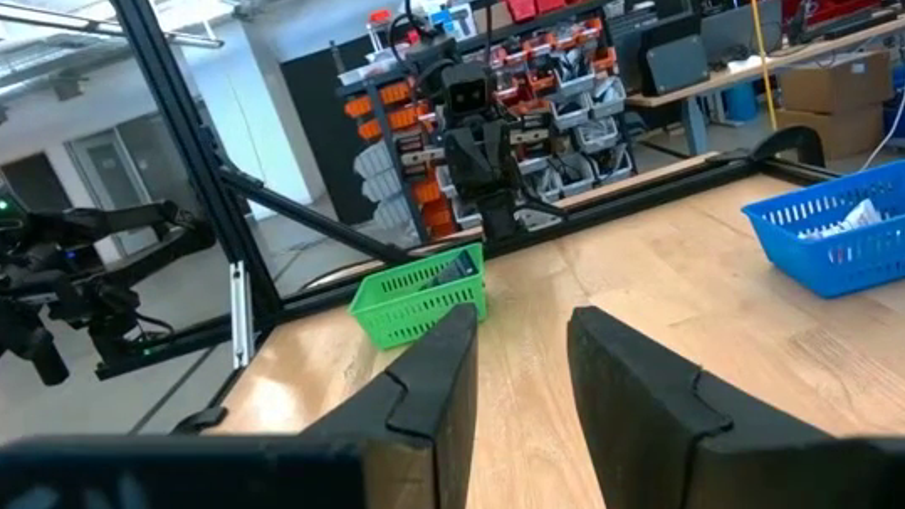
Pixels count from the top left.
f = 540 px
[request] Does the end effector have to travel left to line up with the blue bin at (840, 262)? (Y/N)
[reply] N
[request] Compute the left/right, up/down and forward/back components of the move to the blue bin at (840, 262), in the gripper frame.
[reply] right: 26.9 cm, down: 10.8 cm, forward: 27.6 cm
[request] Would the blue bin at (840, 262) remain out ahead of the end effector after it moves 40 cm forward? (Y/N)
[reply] N
